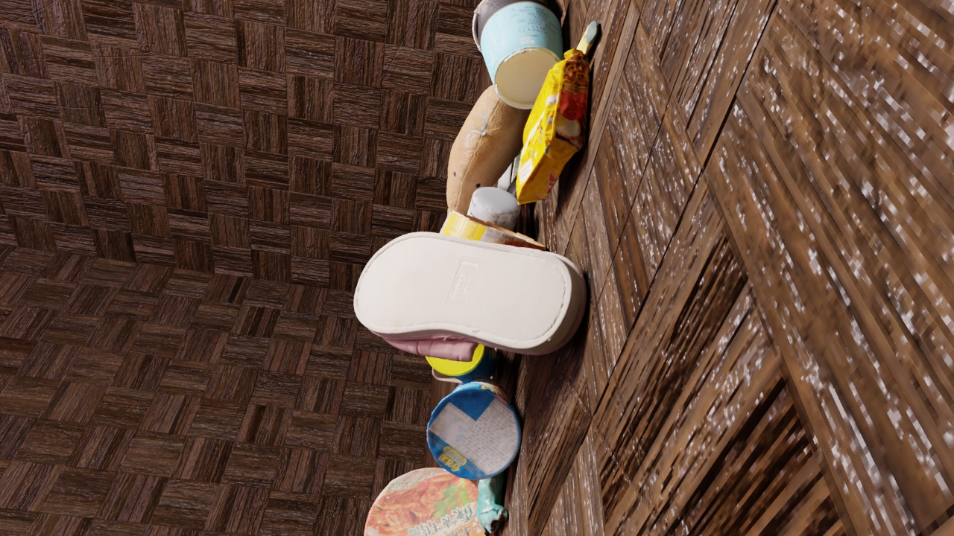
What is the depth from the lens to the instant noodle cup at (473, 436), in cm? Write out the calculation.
Edges: (474, 380), (474, 479)
Real size across the view ≈ 11.1 cm
Apparent size = 479 - 380 = 99 px
Focal length ≈ 680 px
Distance = focal length · real size / apparent size = 680 · 11.1 / 99 = 76.2 cm
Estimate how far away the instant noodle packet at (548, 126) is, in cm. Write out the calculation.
Edges: (567, 51), (544, 198)
Real size across the view ≈ 14.2 cm
Apparent size = √((567 - 544)² + (198 - 51)²) = 149 px
Distance = focal length · real size / apparent size = 680 · 14.2 / 149 = 64.8 cm
